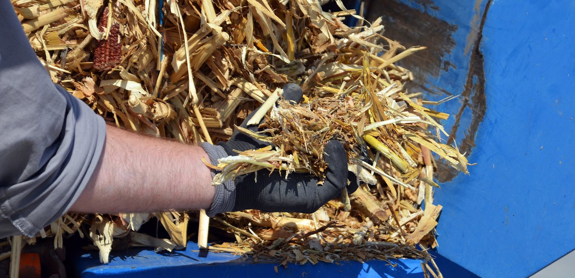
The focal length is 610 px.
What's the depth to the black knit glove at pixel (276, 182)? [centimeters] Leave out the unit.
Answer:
70.4
